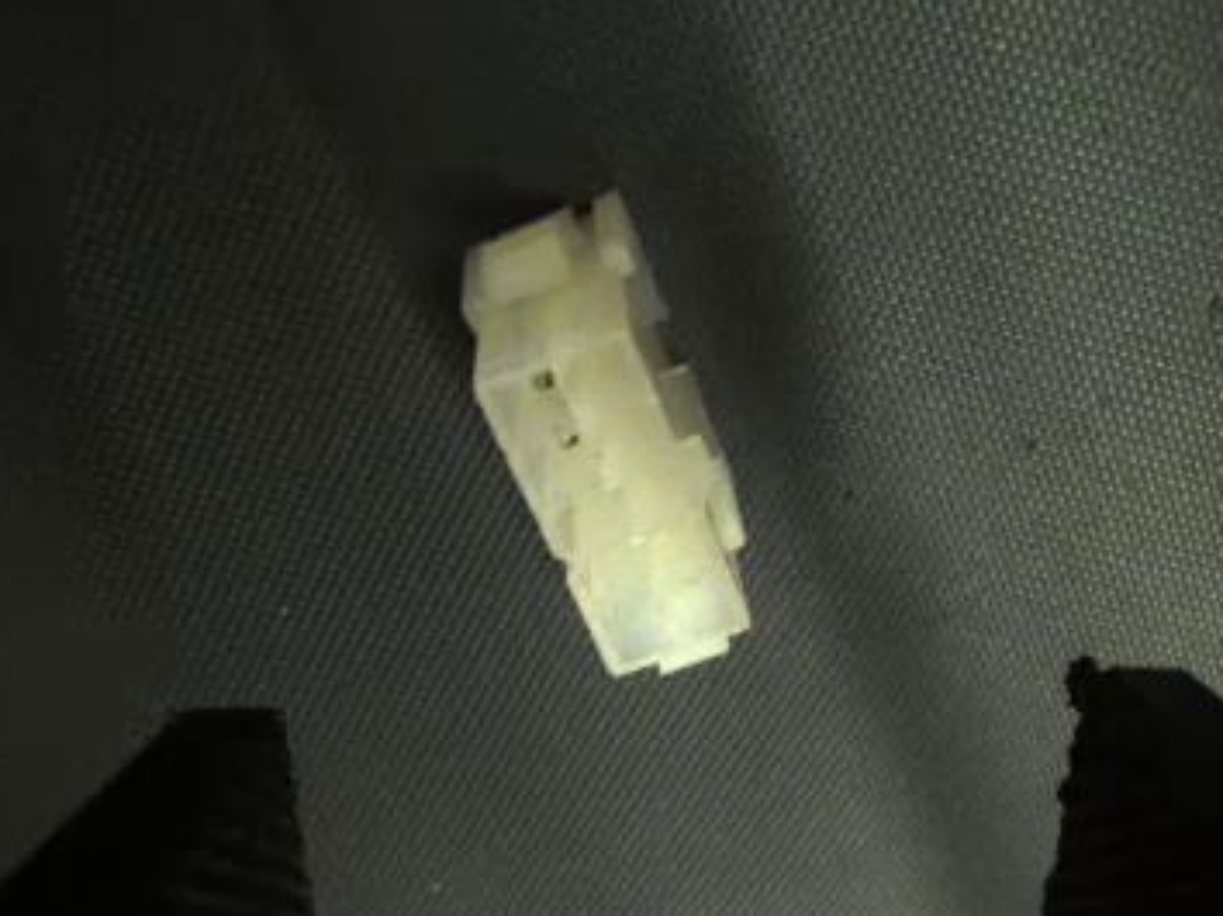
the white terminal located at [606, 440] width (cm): 1.6
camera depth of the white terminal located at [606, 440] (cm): 15.7
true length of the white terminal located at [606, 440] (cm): 3.7
